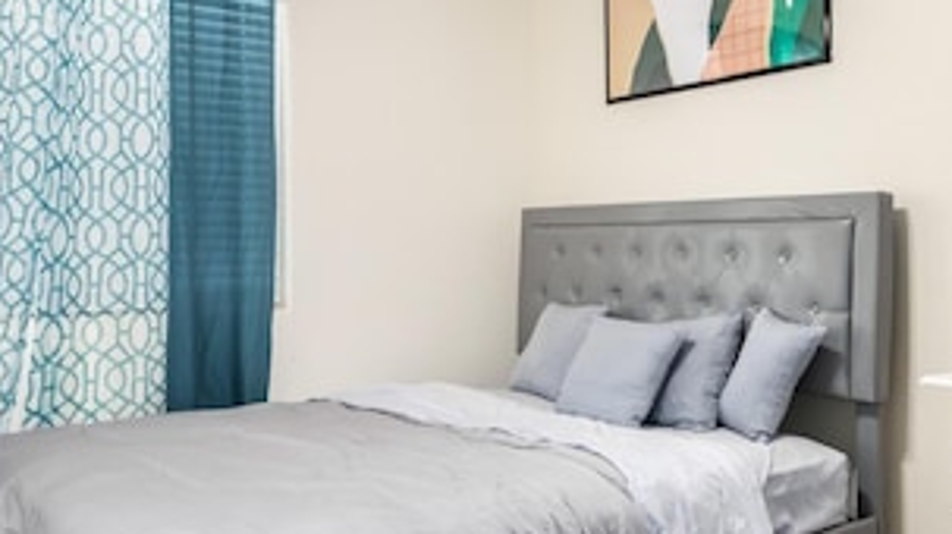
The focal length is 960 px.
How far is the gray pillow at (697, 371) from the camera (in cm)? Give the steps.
Endpoints: (714, 313), (682, 429)
Actual size ≈ 37.4 cm
Apparent size = √((714 - 682)² + (429 - 313)²) = 120 px
Distance = focal length × actual size / apparent size = 960 × 37.4 / 120 = 299.2 cm
